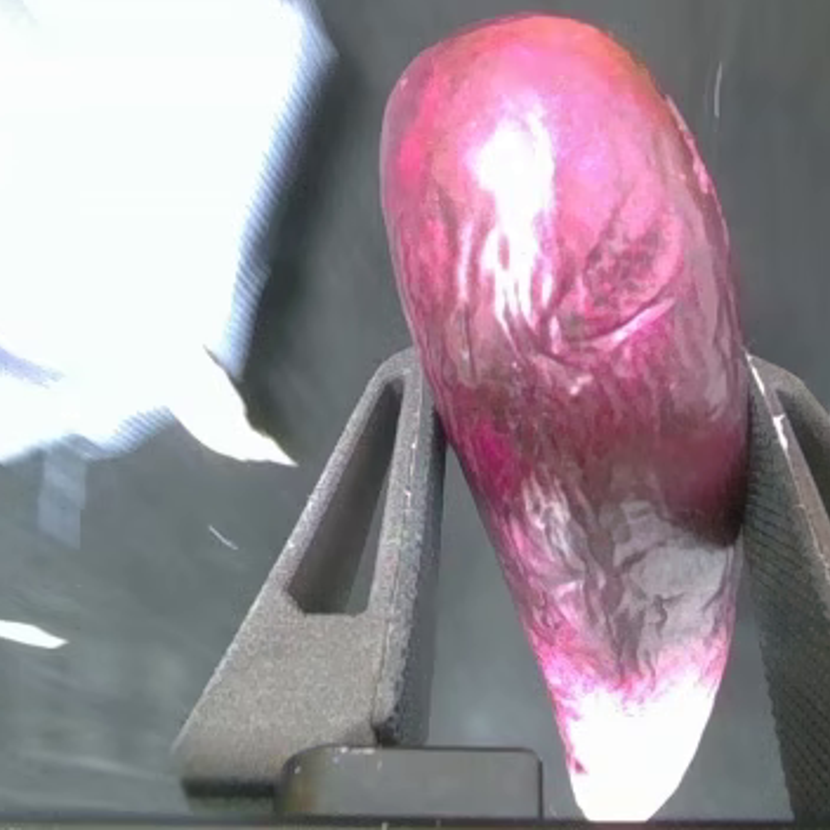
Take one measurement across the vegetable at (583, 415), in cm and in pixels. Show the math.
Real span ≈ 4.1 cm
Edge pixels: (456, 453), (745, 368)
Apparent span = sqrt((745 - 456)^2 + (453 - 368)^2) = 301 px
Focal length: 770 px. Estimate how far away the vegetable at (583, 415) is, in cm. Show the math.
Distance = focal length * real span / apparent span = 770 * 4.1 / 301 = 10.5 cm
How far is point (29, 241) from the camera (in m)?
0.168
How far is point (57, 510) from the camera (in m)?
0.220
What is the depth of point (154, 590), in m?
0.229
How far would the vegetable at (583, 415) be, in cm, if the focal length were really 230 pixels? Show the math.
Distance = focal length * real span / apparent span = 230 * 4.1 / 301 = 3.1 cm
